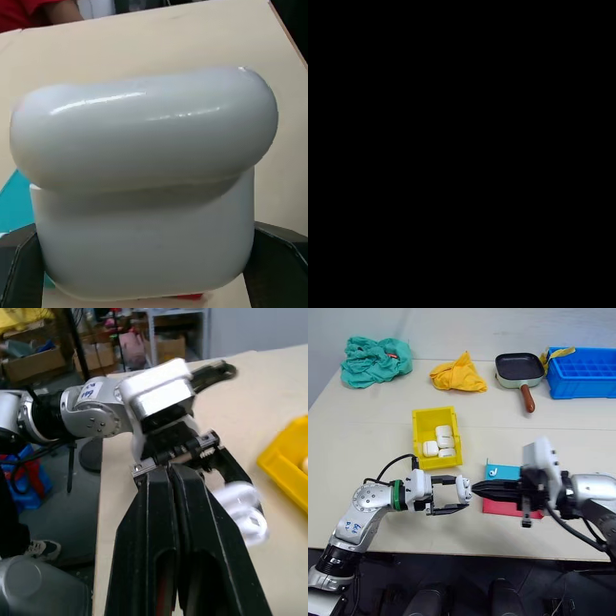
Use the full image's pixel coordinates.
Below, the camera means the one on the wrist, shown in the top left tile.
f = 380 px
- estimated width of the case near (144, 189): 4.8 centimetres
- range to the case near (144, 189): 7.7 centimetres
